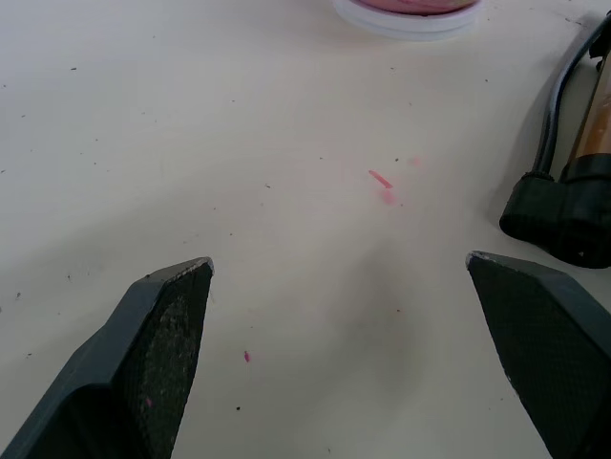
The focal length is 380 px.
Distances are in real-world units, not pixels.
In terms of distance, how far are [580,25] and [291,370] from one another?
1.015 ft

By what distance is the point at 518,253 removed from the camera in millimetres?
152

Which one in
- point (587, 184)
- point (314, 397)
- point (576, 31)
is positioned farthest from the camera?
point (576, 31)

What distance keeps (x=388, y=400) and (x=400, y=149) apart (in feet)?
0.378

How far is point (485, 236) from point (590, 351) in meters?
0.100

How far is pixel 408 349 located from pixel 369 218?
55mm

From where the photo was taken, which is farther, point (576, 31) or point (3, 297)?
point (576, 31)

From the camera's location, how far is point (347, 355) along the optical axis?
0.399 feet

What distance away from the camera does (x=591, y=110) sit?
189 millimetres

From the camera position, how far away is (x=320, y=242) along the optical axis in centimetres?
14.8

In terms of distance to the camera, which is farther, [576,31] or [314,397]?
[576,31]

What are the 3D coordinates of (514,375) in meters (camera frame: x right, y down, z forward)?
(0.045, 0.032, 0.082)

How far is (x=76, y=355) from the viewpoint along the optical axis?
0.198ft

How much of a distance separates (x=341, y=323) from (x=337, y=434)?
3.4 cm

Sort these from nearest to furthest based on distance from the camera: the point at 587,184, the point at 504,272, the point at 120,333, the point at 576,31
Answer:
the point at 120,333, the point at 504,272, the point at 587,184, the point at 576,31

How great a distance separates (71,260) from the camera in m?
0.139

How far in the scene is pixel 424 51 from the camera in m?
0.238

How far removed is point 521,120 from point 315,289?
0.149m

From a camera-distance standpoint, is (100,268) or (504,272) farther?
(100,268)

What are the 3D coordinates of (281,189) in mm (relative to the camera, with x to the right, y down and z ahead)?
(-11, -17, 163)

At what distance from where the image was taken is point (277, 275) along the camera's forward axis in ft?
0.450

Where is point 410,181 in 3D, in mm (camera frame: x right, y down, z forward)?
(47, -21, 171)

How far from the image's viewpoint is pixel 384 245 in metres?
0.148
